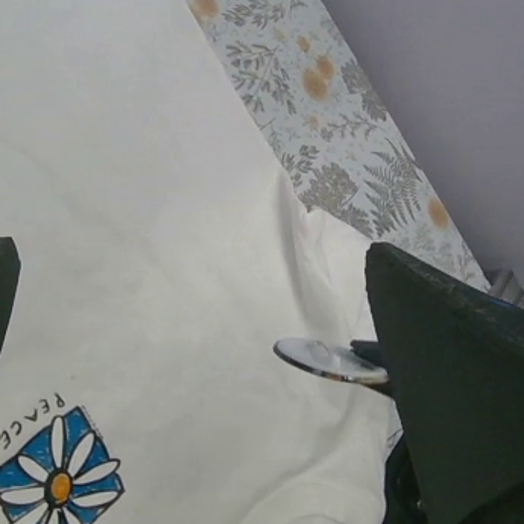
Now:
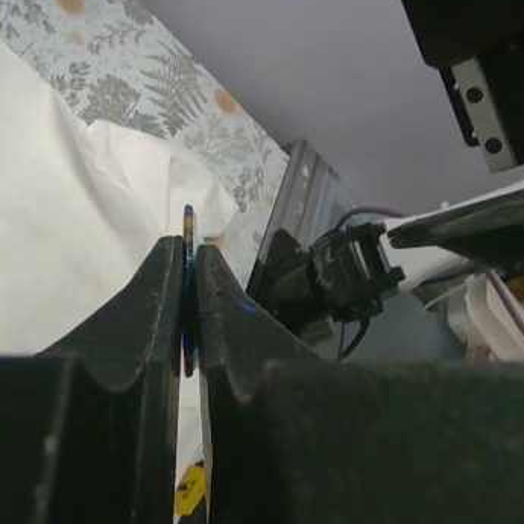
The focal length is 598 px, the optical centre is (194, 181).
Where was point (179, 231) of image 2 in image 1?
[365, 336]
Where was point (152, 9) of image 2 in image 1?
[388, 106]
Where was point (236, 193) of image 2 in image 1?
hidden
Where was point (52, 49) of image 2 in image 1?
[289, 128]
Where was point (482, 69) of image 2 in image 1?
out of view
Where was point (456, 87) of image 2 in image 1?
moved
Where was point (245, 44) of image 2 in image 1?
[474, 161]
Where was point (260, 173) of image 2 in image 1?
hidden
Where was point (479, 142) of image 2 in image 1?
moved
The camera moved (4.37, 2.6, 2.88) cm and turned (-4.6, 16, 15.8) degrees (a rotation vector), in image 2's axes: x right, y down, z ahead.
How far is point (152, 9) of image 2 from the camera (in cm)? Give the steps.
Match in image 1: (388, 106)
Lens distortion: small
Without the rotation = (388, 106) rotated by (4.6, -16, -15.8) degrees = (185, 35)
Parallax in x = 185 - 152 = 33 px
Pixels from centre = 185 - 194 = -9 px
Depth = (focal length * move right - pixels from centre * move ahead) / parallax = (598 * 4.37 - (-9) * 2.88) / 33 = (2613.26 - (-25.92)) / 33 = 2639.18 / 33 = 80.0 cm
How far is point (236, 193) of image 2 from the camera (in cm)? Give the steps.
Match in image 1: hidden, so can't triangulate
Estimated depth: about 70.7 cm
